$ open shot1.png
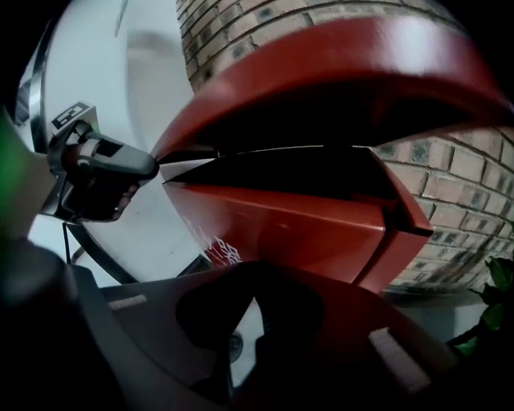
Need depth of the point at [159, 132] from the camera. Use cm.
26.6 centimetres
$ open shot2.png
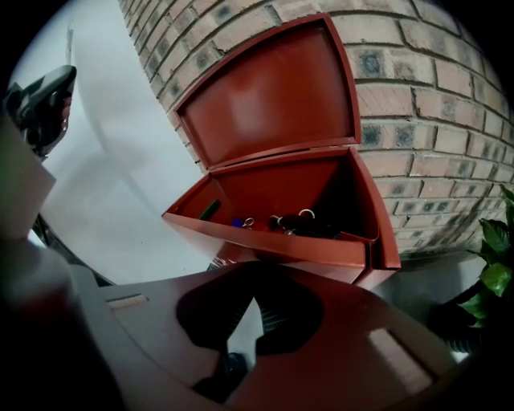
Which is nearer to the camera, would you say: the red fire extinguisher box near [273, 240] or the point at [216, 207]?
the red fire extinguisher box near [273, 240]
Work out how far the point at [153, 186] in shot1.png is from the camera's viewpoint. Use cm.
31.8 centimetres
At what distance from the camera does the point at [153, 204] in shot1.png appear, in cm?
34.2 centimetres
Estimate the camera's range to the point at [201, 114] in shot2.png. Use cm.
24.5 centimetres
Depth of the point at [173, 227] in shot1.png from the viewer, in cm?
42.6 centimetres
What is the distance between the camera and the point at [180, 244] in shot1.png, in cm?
48.2 centimetres
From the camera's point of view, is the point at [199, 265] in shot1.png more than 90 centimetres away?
no
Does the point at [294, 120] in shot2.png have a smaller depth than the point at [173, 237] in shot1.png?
yes
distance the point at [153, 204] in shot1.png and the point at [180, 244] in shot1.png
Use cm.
23.1 centimetres
